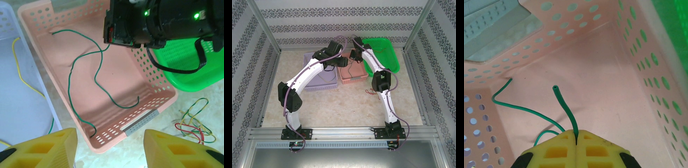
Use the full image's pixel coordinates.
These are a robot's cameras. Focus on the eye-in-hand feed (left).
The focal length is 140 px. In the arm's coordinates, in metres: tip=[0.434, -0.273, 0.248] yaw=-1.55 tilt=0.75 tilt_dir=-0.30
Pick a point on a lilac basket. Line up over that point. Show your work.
Lilac basket: at (24, 115)
Spot straight below the gripper: (82, 125)
Offset right in the image ≈ -0.117 m
Offset up in the image ≈ 0.017 m
Image right, in the arm's axes = (cos(yaw), sin(yaw)) = (cos(-1.55), sin(-1.55)) = (0.021, -1.000)
Image up, in the arm's axes = (-sin(yaw), cos(yaw)) = (1.000, 0.021)
Move = offset right · image right + offset up · image up = -0.117 · (0.021, -1.000) + 0.017 · (1.000, 0.021) = (0.015, 0.117) m
New position = tip + move = (0.434, -0.273) + (0.015, 0.117) = (0.449, -0.156) m
Length of the move = √(0.015² + 0.117²) = 0.118 m
Lined up to begin with (within 0.02 m)? 0.118 ≥ 0.02, so no
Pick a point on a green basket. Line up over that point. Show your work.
Green basket: at (189, 66)
Spot straight below the gripper: (82, 125)
Offset right in the image ≈ 0.306 m
Offset up in the image ≈ 0.168 m
Image right, in the arm's axes = (cos(yaw), sin(yaw)) = (cos(-1.55), sin(-1.55)) = (0.021, -1.000)
Image up, in the arm's axes = (-sin(yaw), cos(yaw)) = (1.000, 0.021)
Move = offset right · image right + offset up · image up = 0.306 · (0.021, -1.000) + 0.168 · (1.000, 0.021) = (0.174, -0.302) m
New position = tip + move = (0.434, -0.273) + (0.174, -0.302) = (0.608, -0.575) m
Length of the move = √(0.174² + (-0.302)²) = 0.349 m
Lined up to begin with (within 0.02 m)? 0.349 ≥ 0.02, so no
